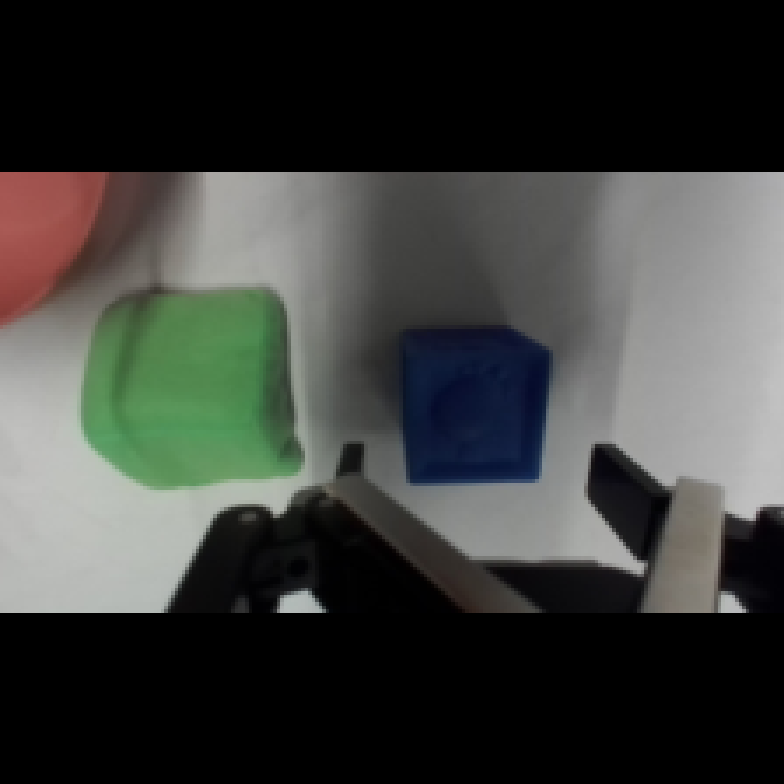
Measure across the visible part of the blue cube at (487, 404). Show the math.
Physical size ≈ 5.2 cm
Opposite edges: (404, 404), (544, 404)
Size in pixels = 544 − 404 = 140 px
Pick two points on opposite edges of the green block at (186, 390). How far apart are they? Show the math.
Physical size ≈ 9.0 cm
Opposite edges: (176, 293), (197, 484)
Size in pixels = √((197 − 176)² + (484 − 293)²) = 192 px
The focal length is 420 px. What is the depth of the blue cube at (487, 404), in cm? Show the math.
Depth = focal length × physical size / size in pixels = 420 × 5.2 / 140 = 15.6 cm
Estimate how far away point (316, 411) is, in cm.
21.5
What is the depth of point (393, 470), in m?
0.23
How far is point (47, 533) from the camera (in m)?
0.23
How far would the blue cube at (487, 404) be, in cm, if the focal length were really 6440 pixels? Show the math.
Depth = focal length × physical size / size in pixels = 6440 × 5.2 / 140 = 239.2 cm
